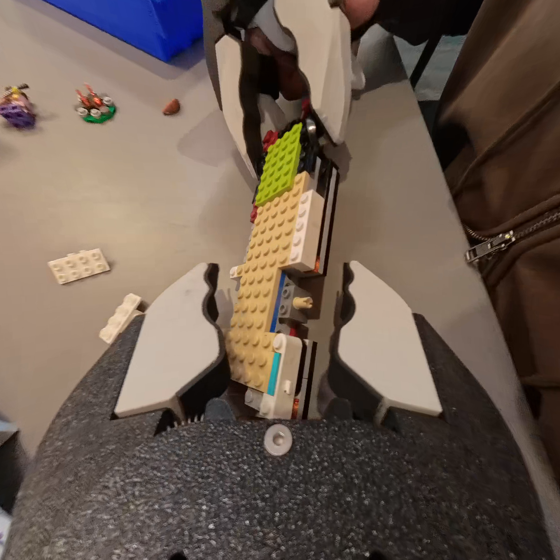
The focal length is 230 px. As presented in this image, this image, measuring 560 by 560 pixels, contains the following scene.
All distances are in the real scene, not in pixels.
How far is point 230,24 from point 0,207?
0.216 m

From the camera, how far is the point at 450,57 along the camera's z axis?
1.473 m

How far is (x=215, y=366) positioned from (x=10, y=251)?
0.673ft

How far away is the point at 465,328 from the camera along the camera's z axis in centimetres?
16.6

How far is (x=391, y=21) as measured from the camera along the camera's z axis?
0.716ft

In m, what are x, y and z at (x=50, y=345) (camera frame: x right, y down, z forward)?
(-0.145, 0.041, 0.148)

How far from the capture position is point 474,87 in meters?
0.184

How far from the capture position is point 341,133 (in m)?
0.133

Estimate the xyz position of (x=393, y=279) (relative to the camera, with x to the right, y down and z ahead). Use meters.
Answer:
(0.085, -0.001, 0.176)

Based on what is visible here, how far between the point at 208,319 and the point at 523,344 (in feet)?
0.697

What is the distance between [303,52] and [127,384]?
171mm

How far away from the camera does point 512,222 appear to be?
0.542 feet

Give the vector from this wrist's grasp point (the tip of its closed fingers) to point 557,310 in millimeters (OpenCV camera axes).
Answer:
(175, 29, 4)

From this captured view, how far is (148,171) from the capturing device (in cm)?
19.9

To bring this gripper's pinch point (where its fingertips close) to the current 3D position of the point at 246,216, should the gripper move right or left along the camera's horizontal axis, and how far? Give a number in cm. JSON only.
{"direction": "left", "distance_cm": 2.6}

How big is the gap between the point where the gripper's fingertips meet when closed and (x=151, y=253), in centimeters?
10.0

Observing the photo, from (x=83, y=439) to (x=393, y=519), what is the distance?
0.065 meters

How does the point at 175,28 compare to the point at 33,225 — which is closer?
the point at 33,225

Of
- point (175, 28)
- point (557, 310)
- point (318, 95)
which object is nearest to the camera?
point (318, 95)

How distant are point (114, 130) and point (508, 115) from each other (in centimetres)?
31.2

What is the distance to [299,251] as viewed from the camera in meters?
0.109

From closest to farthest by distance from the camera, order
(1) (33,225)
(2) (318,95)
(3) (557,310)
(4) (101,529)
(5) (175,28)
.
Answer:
(4) (101,529), (2) (318,95), (3) (557,310), (1) (33,225), (5) (175,28)

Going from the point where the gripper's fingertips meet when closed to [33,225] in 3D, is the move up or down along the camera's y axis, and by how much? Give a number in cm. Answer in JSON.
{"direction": "up", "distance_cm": 3.1}

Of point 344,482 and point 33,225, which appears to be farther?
point 33,225

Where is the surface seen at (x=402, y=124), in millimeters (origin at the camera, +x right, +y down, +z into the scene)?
(123, -157, 236)

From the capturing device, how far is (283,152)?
0.144 meters

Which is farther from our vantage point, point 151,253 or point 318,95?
point 151,253
